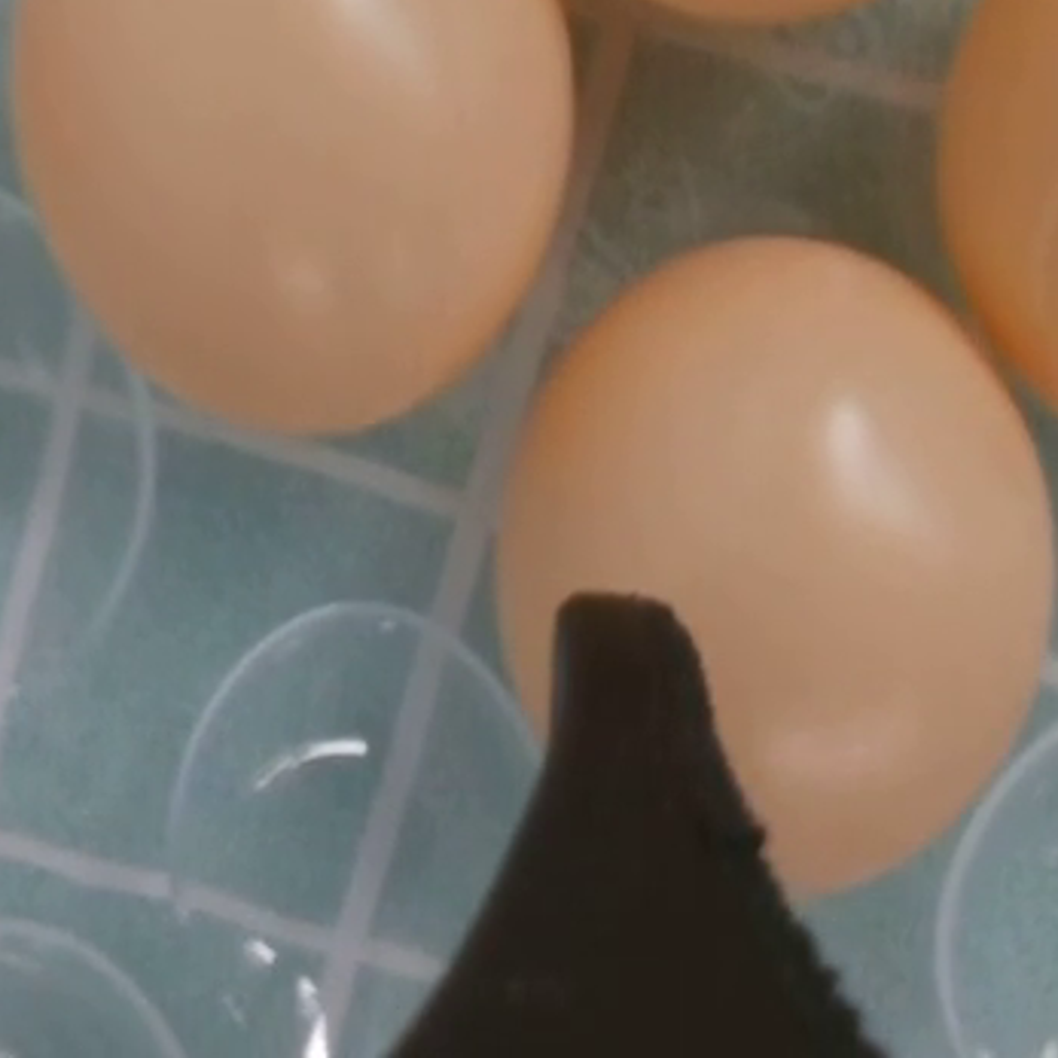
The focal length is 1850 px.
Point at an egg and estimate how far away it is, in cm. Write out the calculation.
Position in the image: (779, 541)
Edges: (539, 392), (1032, 697)
Apparent size = √((1032 - 539)² + (697 - 392)²) = 580 px
Real size ≈ 4.2 cm
Distance from the camera = focal length · real size / apparent size = 1850 · 4.2 / 580 = 13.4 cm
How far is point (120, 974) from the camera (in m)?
0.187
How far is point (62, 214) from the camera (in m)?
0.132
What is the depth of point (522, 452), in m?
0.145
